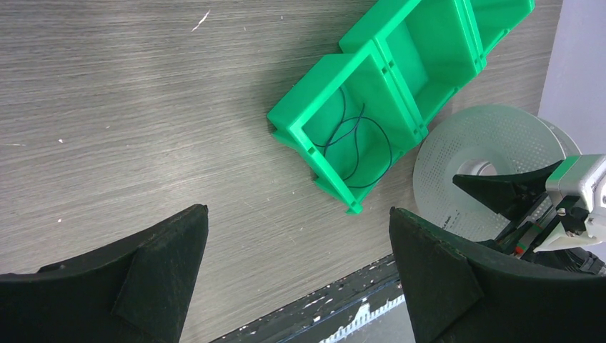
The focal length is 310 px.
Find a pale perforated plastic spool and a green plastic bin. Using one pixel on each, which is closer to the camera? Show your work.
Pale perforated plastic spool: at (493, 133), depth ≈ 39.6 cm
Green plastic bin: at (306, 116), depth ≈ 27.7 cm
Depths: 27.7 < 39.6
Answer: green plastic bin
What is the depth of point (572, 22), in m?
0.582
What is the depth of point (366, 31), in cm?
31.4
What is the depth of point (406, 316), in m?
0.622
